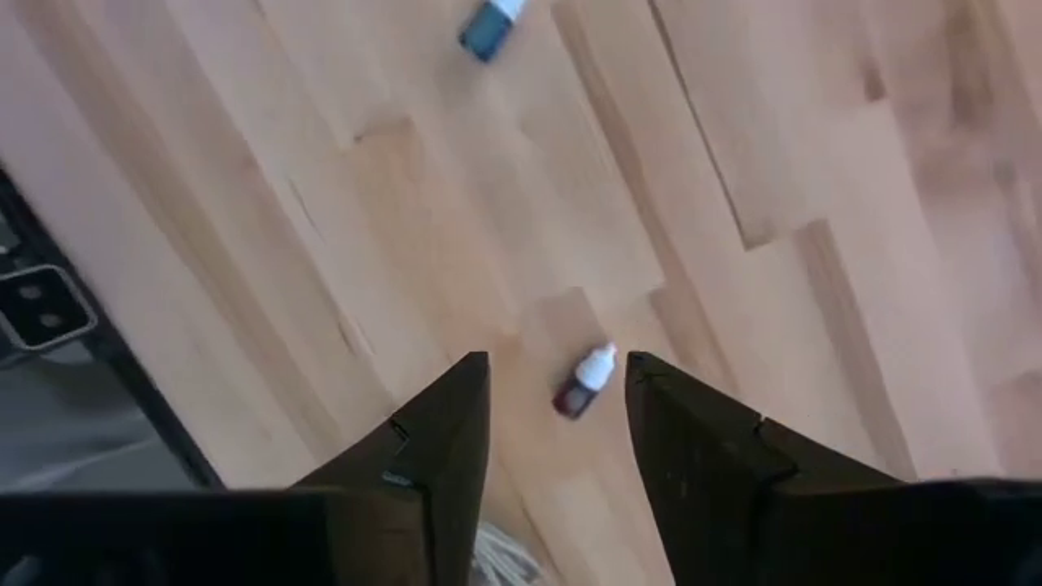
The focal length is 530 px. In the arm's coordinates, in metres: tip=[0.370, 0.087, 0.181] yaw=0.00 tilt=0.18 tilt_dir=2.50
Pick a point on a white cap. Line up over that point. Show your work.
White cap: at (595, 368)
Spot straight below the gripper: (587, 238)
Offset right in the picture ≈ 0.007 m
Offset up in the picture ≈ -0.071 m
Picture right, in the arm's axes = (cos(yaw), sin(yaw)) = (cos(0.00), sin(0.00)) = (1.000, 0.000)
Picture up, in the arm's axes = (-sin(yaw), cos(yaw)) = (0.000, 1.000)
Move = offset right × picture right + offset up × picture up = 0.007 × (1.000, 0.000) + (-0.071) × (0.000, 1.000) = (0.007, -0.071) m
Target = tip + move = (0.370, 0.087) + (0.007, -0.071) = (0.377, 0.016) m
Length of the move = √(0.007² + (-0.071)²) = 0.071 m
Lined up already (within 0.02 m)? 0.071 ≥ 0.02, so no
